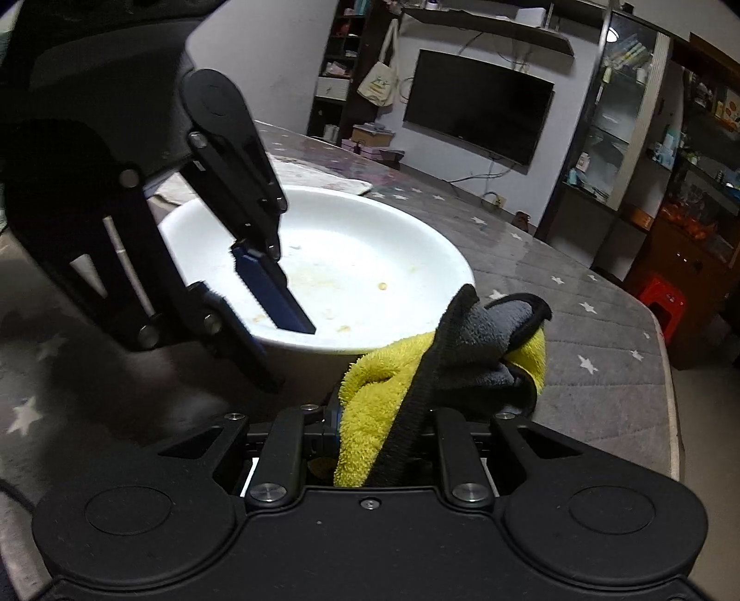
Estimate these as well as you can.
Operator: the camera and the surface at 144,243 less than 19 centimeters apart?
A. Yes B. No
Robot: A
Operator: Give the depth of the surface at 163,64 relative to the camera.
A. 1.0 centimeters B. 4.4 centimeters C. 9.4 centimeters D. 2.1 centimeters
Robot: C
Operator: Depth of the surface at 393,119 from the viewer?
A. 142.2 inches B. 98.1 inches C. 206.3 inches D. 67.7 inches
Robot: B
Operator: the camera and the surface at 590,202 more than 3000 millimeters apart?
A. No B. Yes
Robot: A
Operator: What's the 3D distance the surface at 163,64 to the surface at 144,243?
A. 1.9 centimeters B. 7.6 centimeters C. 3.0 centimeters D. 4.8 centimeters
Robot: B
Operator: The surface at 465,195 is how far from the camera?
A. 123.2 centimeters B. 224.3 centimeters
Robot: B
